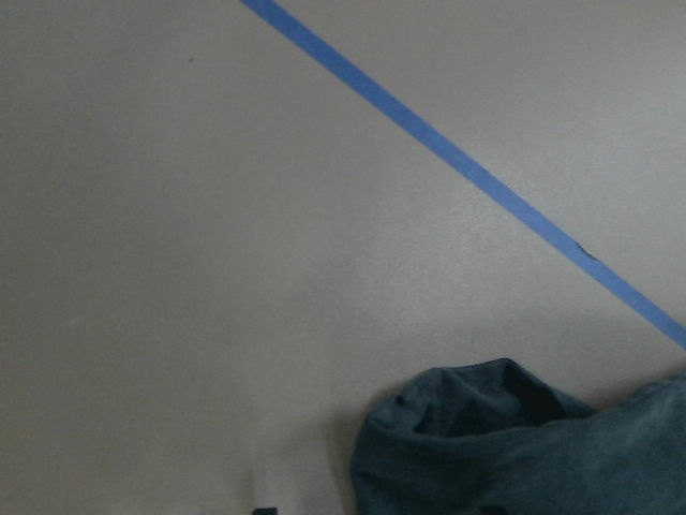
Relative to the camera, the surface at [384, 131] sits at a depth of 21.2cm.
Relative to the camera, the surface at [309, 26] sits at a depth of 20.9cm.
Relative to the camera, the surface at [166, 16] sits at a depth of 18.8cm.
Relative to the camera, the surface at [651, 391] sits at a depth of 22.6cm.
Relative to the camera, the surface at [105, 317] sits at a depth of 16.0cm.
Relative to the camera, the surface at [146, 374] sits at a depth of 16.1cm.
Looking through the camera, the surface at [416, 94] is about 22.2cm away.
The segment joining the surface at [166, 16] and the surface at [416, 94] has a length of 10.6cm.
